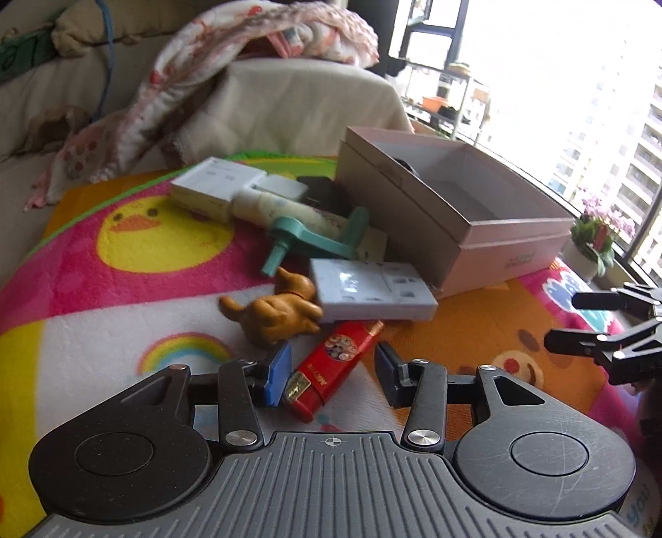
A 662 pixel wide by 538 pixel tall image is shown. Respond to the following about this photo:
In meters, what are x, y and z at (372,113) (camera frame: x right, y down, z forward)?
(0.060, -0.234, 0.407)

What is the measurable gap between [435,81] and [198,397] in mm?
2743

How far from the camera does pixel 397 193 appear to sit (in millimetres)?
245

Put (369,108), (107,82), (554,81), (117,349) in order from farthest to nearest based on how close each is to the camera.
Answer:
(554,81)
(107,82)
(369,108)
(117,349)

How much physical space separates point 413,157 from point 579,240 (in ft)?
4.96

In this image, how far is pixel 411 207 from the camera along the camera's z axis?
23.0 cm

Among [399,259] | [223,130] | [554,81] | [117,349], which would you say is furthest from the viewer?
[554,81]

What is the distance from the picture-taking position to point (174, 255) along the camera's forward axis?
20.7cm

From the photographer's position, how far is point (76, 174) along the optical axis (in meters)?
0.39

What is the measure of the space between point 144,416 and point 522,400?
0.334 feet

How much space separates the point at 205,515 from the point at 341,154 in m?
0.33

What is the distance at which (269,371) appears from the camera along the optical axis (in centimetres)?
9.5

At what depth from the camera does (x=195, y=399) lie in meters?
0.08

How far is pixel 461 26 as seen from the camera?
1.78m

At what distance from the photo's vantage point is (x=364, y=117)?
40.8 centimetres

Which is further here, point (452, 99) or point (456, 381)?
point (452, 99)

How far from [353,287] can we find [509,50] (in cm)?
260.7

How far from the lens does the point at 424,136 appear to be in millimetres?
346

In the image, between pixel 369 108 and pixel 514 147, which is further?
pixel 514 147

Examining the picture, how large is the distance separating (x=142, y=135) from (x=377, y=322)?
1.233 feet

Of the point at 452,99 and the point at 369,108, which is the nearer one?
the point at 369,108

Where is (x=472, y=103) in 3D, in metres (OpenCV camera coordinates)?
(1.019, -1.235, 1.834)

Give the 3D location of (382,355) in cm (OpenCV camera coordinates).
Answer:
(2.0, 3.3, 12.0)
